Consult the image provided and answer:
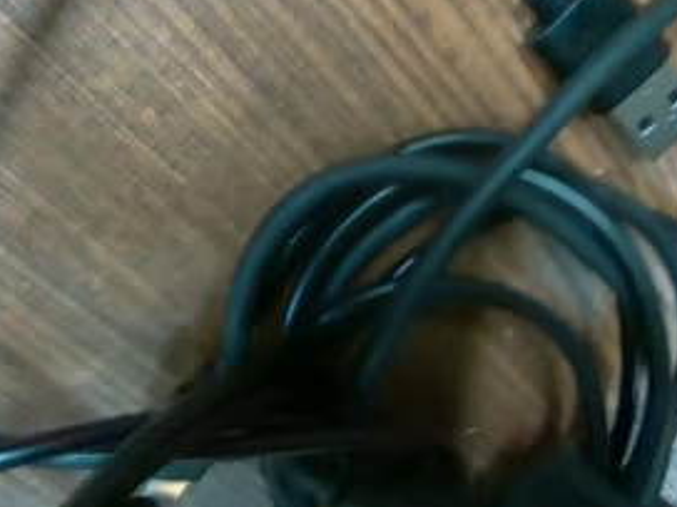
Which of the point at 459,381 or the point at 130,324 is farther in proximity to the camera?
the point at 459,381

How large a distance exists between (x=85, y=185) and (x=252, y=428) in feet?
0.133

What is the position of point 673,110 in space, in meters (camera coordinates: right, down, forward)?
(0.053, -0.023, 0.127)

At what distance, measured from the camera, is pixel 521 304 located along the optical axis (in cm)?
13.3

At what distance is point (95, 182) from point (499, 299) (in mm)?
65

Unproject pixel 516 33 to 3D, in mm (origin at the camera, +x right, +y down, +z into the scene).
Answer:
(27, -34, 123)

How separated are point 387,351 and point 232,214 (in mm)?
31

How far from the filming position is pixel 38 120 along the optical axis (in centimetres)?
10.7

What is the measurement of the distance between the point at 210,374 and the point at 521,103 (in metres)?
0.064

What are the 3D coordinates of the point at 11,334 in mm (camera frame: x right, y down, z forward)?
(-47, 12, 116)

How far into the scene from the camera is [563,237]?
127 mm

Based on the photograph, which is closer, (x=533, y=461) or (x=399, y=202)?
(x=399, y=202)

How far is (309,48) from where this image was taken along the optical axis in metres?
0.115

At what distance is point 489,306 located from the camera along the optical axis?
0.139 metres

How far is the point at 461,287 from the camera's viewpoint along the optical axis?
129mm

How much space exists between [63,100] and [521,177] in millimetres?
65

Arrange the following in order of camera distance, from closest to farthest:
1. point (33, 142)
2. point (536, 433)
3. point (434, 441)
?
1. point (33, 142)
2. point (434, 441)
3. point (536, 433)

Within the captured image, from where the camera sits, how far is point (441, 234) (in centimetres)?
12.0

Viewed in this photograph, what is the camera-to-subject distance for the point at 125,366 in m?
0.123

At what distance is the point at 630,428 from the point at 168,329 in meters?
0.083

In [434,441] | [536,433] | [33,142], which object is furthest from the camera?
[536,433]

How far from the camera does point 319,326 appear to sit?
0.400ft
